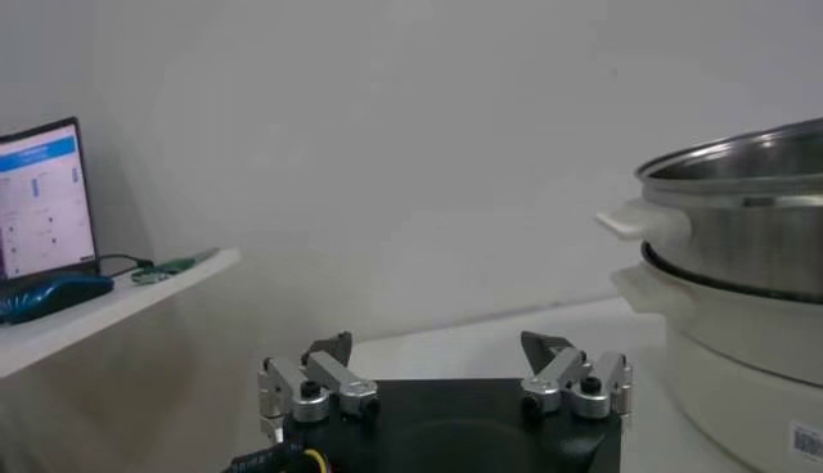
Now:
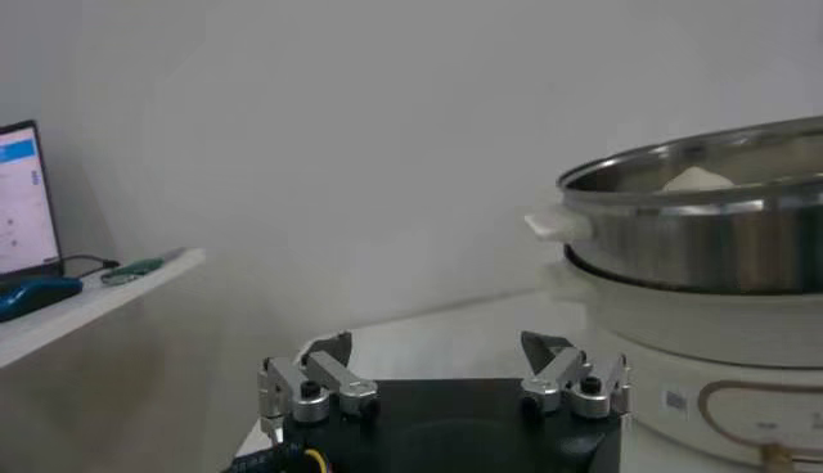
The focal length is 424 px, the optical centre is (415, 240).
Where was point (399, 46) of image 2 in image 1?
[445, 35]
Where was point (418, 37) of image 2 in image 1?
[466, 25]
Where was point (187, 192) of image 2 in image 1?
[222, 190]
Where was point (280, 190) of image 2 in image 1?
[318, 189]
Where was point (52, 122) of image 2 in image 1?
[90, 119]
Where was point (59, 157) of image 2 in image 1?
[99, 155]
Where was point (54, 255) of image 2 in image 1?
[91, 253]
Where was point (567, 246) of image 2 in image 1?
[646, 247]
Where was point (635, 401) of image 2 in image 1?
[743, 437]
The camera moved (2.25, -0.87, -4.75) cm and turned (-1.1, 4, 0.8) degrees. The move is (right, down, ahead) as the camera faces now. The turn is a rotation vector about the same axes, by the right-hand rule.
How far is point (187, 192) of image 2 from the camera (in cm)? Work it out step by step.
Same point in image 1: (222, 190)
Lens distortion: small
Corrected for the turn = (222, 190) rotated by (1.1, -4, -0.8) degrees = (184, 183)
Parallax in y = 183 − 192 = -9 px, too small to triangulate
Depth ≈ 71.8 cm
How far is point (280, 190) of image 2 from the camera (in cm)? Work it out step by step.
Same point in image 1: (318, 189)
Lens distortion: small
Corrected for the turn = (318, 189) rotated by (1.1, -4, -0.8) degrees = (285, 181)
Parallax in y = 181 − 190 = -9 px, too small to triangulate
Depth ≈ 70.8 cm
